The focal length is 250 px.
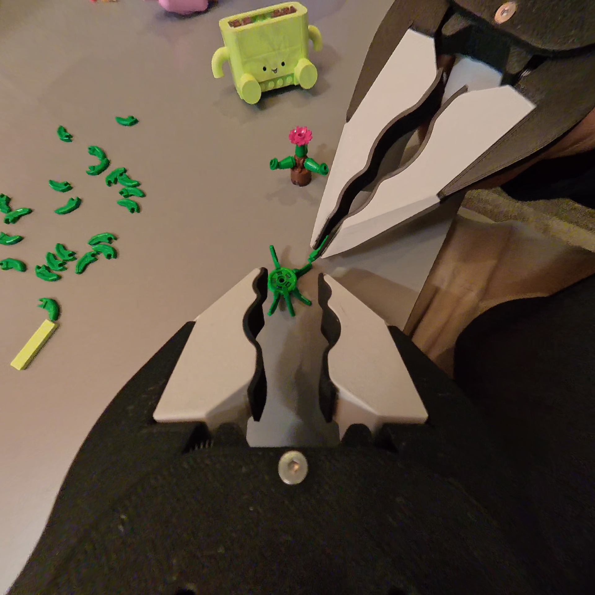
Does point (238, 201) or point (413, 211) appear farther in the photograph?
point (238, 201)

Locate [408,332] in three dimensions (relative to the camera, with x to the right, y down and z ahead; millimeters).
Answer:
(74, 23, 166)

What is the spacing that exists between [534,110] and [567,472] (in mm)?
139

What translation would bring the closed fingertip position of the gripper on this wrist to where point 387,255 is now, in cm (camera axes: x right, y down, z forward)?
(6.2, -1.4, 2.0)

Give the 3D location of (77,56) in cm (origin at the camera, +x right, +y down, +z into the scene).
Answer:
(-21.5, -23.6, 24.4)

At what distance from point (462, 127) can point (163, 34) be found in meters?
0.319

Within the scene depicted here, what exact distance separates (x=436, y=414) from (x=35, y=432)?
0.690ft

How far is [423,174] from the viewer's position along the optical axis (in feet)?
0.361

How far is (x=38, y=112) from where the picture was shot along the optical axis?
8.78 inches

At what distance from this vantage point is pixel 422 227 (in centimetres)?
17.8

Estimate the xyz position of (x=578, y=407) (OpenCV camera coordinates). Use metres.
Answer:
(0.118, 0.046, 0.105)

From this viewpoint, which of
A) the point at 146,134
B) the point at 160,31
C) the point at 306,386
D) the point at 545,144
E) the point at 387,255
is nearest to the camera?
the point at 545,144

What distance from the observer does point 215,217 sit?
186 mm

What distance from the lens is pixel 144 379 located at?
72mm

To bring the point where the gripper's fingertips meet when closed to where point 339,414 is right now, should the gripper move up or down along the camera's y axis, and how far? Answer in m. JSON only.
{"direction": "down", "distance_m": 0.049}

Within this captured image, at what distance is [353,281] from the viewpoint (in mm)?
167

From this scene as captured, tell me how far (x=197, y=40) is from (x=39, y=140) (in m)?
0.175

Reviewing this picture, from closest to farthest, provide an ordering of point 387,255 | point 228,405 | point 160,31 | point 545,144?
point 228,405 < point 545,144 < point 387,255 < point 160,31

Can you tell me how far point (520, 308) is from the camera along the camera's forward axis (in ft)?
0.478

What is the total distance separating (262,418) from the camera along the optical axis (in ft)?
0.473

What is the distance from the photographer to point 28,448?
142 mm

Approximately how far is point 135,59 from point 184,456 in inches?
13.80

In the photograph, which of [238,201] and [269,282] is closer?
[269,282]

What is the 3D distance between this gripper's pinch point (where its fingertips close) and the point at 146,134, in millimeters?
188

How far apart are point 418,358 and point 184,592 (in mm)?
74

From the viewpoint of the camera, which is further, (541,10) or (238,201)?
(238,201)

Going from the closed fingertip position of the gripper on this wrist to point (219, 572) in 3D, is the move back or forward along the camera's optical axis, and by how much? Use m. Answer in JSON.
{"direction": "back", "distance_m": 0.114}
